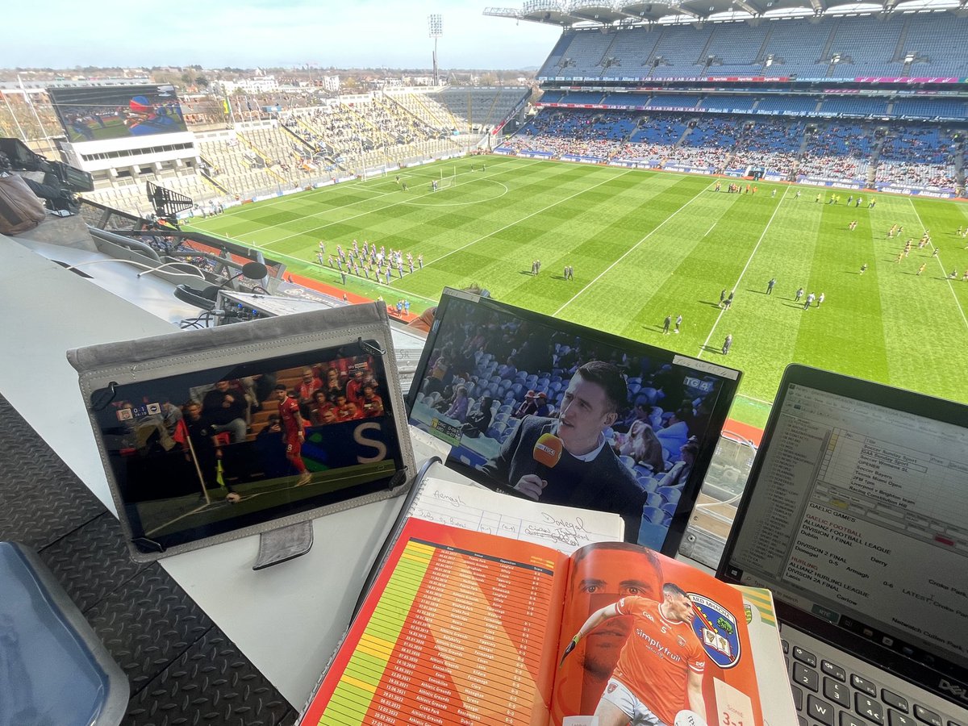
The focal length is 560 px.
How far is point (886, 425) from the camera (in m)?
0.458
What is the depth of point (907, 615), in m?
0.453
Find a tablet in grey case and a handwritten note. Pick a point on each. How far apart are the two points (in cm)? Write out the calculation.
Tablet in grey case: pixel (248, 425), depth ≈ 48.8 cm
Handwritten note: pixel (514, 516), depth ≈ 46.2 cm
Gap in the image plane ≈ 24.0 cm
Depth gap = 48.8 − 46.2 = 2.6 cm
Distance = √(gap in the image plane² + depth gap²) = √(24.0² + 2.6²) = 24.1 cm
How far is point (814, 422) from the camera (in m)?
0.480
